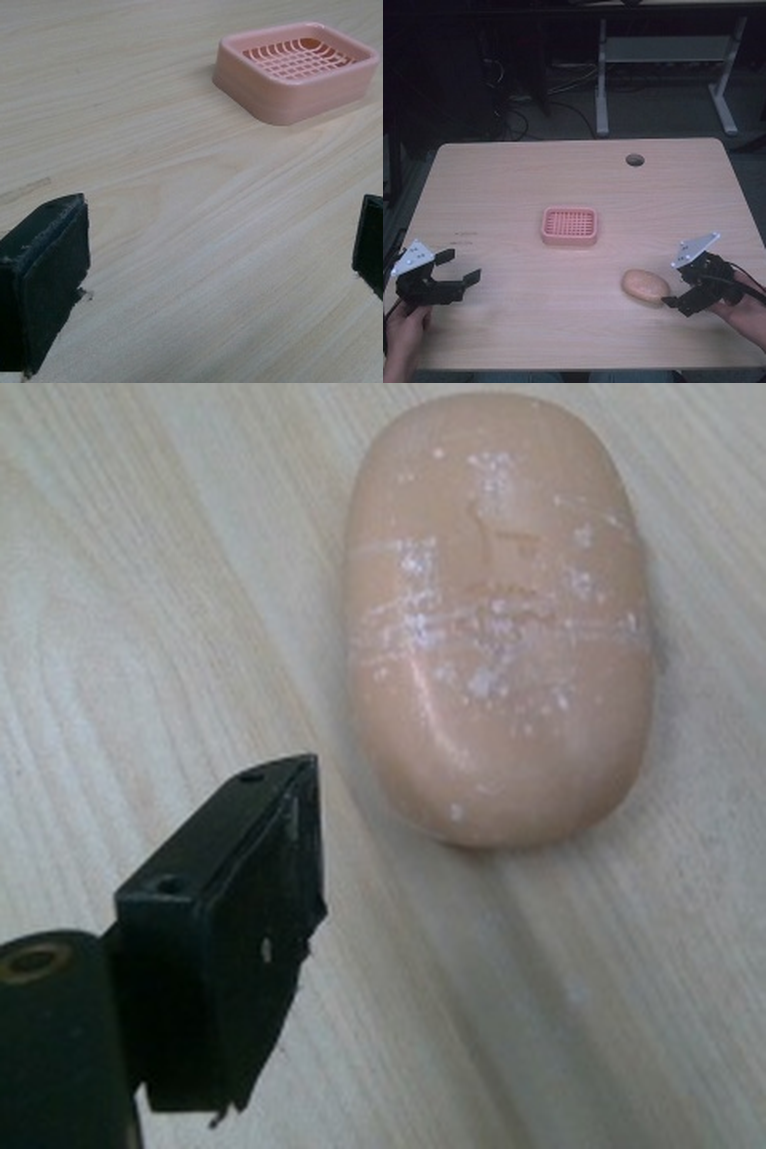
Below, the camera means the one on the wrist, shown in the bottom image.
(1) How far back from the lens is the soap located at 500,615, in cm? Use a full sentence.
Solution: The depth of the soap located at 500,615 is 12.8 cm.
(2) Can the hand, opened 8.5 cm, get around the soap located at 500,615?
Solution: Yes.
